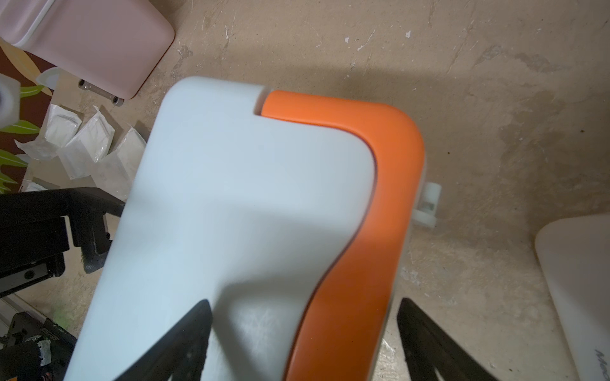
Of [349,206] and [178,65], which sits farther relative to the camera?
[178,65]

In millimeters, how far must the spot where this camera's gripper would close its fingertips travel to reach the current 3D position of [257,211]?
47

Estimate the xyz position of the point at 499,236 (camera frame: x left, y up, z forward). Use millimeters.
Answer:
(-180, -40, 196)

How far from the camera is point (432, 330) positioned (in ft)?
0.243

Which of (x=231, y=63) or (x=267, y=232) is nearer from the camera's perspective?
(x=267, y=232)

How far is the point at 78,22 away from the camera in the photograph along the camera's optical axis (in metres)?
0.277

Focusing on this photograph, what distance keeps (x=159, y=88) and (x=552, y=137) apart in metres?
0.515

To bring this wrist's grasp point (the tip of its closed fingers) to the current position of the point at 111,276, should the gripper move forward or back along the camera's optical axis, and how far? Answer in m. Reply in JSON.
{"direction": "forward", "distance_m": 0.023}

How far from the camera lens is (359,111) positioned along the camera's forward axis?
0.093 meters

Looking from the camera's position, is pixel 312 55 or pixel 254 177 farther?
pixel 312 55

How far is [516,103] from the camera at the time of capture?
0.208m

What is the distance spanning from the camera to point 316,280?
0.283ft

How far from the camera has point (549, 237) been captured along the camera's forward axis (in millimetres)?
183

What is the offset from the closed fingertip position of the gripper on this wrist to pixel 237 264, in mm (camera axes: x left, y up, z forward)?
(30, 19, 2)

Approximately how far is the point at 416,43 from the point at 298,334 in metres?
0.296

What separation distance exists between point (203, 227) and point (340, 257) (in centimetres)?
6.7

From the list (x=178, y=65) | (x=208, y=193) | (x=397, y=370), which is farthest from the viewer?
(x=178, y=65)

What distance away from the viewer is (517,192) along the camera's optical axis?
0.646 ft

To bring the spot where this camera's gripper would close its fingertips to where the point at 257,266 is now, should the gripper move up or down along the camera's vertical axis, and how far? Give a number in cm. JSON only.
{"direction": "up", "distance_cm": 1.9}

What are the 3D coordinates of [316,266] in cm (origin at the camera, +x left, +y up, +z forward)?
(-0.6, -2.9, 8.7)

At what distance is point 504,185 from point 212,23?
1.470ft

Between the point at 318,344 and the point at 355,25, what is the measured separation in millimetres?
322

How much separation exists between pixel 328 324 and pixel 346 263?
0.074ft

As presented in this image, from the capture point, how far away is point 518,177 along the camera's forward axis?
19.8 centimetres

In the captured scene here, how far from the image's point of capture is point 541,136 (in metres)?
0.198

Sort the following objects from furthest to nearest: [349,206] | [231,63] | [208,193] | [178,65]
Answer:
[178,65] > [231,63] > [208,193] > [349,206]

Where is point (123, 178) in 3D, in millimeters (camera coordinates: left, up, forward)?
(292, 17, 348)
